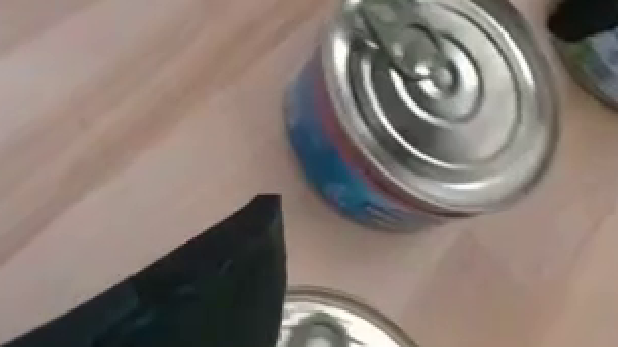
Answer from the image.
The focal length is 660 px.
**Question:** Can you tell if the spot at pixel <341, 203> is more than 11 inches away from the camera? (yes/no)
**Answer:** No.

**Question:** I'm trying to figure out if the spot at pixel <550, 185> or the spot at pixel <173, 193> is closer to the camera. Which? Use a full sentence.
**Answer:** Of the spot at pixel <550, 185> and the spot at pixel <173, 193>, the lower depth value goes to the spot at pixel <173, 193>.

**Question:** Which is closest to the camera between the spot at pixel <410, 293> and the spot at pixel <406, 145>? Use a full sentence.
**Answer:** Out of the spot at pixel <410, 293> and the spot at pixel <406, 145>, closest to the camera is the spot at pixel <406, 145>.

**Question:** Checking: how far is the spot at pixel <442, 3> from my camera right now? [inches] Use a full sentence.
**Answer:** The camera is separated from the spot at pixel <442, 3> by 8.0 inches.

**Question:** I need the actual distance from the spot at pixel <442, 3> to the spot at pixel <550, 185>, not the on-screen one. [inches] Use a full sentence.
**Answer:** The actual distance between the spot at pixel <442, 3> and the spot at pixel <550, 185> is close to 3.7 inches.

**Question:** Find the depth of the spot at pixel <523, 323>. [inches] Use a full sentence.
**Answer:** Measured from the camera, the spot at pixel <523, 323> is 9.1 inches away.

